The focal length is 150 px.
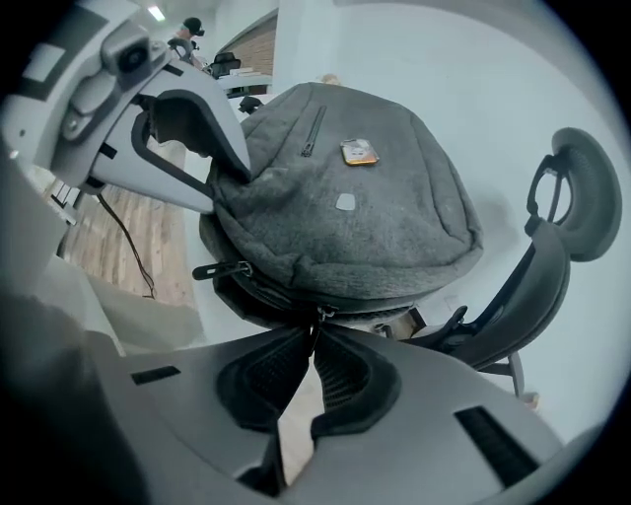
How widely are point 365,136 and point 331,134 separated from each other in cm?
5.3

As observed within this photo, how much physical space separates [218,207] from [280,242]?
0.190 feet

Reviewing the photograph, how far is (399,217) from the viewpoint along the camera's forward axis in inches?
5.34

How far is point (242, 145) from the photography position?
100 mm

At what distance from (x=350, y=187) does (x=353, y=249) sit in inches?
2.81

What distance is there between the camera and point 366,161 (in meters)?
0.165

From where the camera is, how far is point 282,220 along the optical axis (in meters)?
0.134

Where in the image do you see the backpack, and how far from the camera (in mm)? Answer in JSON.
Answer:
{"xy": [345, 217], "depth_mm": 136}

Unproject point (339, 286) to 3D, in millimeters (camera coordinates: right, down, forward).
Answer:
(17, 24, 98)

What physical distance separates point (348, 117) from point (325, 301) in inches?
12.23

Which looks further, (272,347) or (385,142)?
(385,142)

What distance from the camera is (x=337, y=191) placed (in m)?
0.148

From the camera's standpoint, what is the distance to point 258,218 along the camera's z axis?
5.29 inches

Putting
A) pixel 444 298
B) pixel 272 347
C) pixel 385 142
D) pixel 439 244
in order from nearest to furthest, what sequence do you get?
pixel 272 347
pixel 439 244
pixel 385 142
pixel 444 298

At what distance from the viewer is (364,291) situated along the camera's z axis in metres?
0.099

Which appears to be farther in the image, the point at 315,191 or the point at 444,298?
the point at 444,298

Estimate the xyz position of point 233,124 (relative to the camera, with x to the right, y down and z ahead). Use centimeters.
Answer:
(-6.5, -10.0, 8.8)

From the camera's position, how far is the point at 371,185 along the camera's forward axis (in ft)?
0.498
